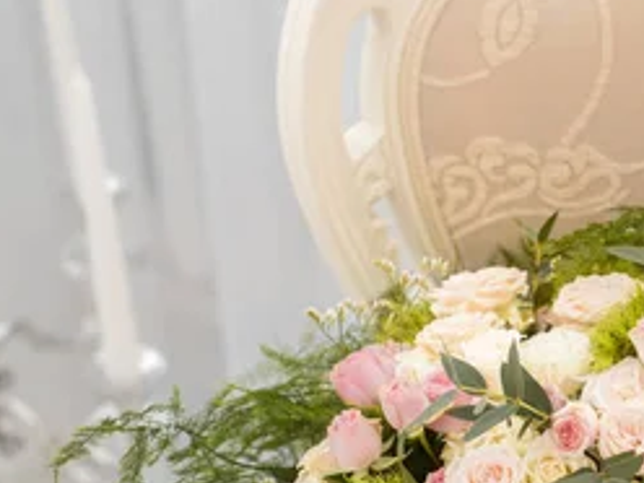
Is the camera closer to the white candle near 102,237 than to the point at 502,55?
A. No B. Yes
A
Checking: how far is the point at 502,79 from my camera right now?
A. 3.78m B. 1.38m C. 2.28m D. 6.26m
B
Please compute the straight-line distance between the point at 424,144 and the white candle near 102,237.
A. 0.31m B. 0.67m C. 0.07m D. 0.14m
A
